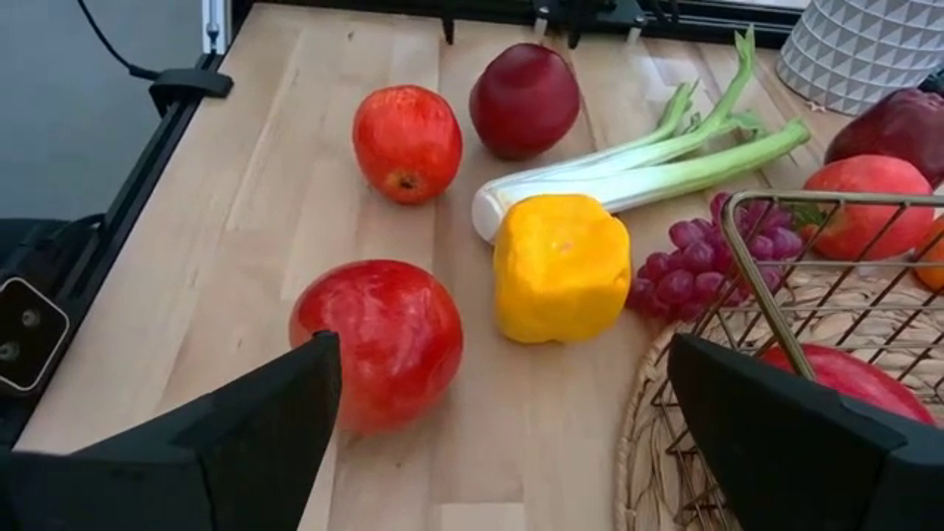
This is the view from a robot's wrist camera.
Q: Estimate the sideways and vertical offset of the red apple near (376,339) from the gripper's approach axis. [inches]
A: To center the red apple near (376,339) on the tool axis, the gripper moves 2.0 in left and 1.7 in down.
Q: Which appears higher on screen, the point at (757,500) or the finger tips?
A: In the picture, the finger tips appear higher than the point at (757,500).
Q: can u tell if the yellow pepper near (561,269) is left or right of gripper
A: With respect to the fingers, the yellow pepper near (561,269) is located on the right.
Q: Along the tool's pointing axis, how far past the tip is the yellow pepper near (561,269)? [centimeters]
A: Measured along the approach axis, the fingertips are short of the yellow pepper near (561,269) by 12.2 cm.
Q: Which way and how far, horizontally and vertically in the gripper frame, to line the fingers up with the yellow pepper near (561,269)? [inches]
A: Aligning the claw with the yellow pepper near (561,269) in the gripper frame takes 1.3 in right and 1.0 in down.
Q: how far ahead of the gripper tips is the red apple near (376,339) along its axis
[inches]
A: Depth-wise, along the approach, the red apple near (376,339) lies in front of the fingers by 3.3 in.
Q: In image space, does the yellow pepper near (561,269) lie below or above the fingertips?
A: The yellow pepper near (561,269) appears above the fingertips in the photo.
